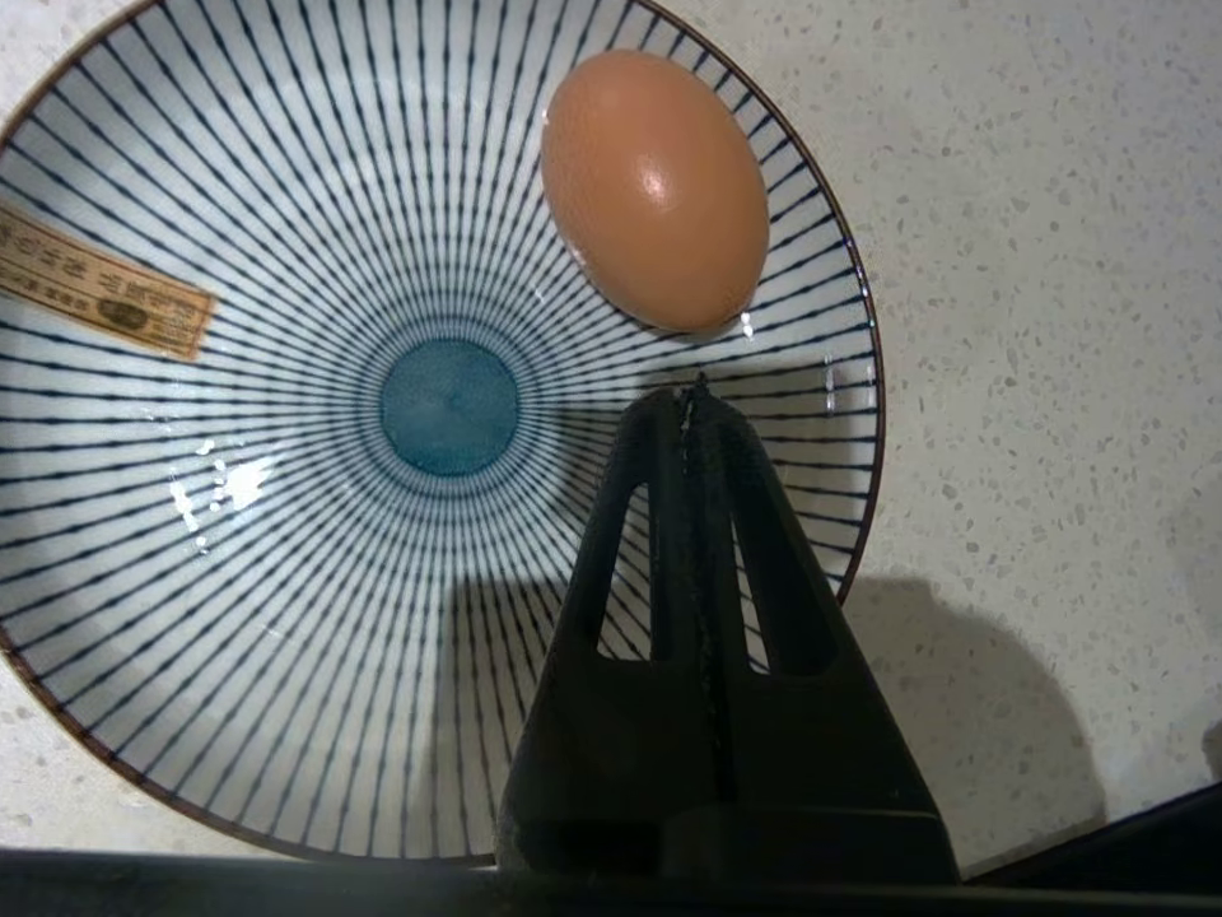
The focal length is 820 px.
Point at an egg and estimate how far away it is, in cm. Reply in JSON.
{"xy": [657, 190], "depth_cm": 16.0}
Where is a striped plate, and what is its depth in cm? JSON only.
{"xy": [167, 535], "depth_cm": 16.5}
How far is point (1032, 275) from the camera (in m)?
0.230
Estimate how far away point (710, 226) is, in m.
0.161
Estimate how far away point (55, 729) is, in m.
0.172
